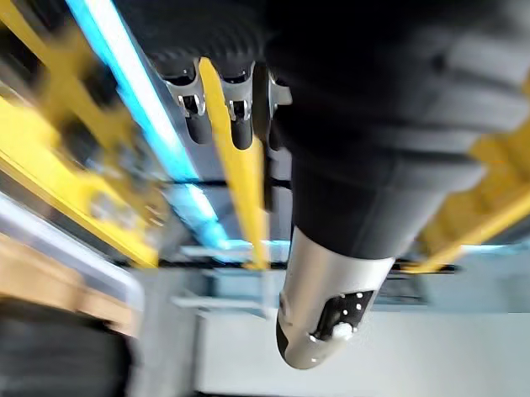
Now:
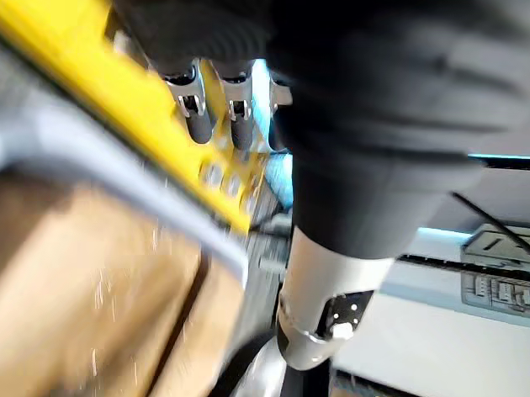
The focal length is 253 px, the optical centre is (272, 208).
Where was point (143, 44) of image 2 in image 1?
on the gripper
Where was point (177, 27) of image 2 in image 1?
on the gripper
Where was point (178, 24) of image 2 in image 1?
on the gripper
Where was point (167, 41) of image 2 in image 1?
on the gripper
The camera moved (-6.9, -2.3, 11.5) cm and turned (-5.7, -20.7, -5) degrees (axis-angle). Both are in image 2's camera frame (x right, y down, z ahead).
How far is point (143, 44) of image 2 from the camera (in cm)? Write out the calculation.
In image 1: it moves with the camera, so can't triangulate
Estimated depth ≈ 8.2 cm
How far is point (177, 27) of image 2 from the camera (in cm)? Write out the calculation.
In image 1: it moves with the camera, so can't triangulate
Estimated depth ≈ 7.0 cm
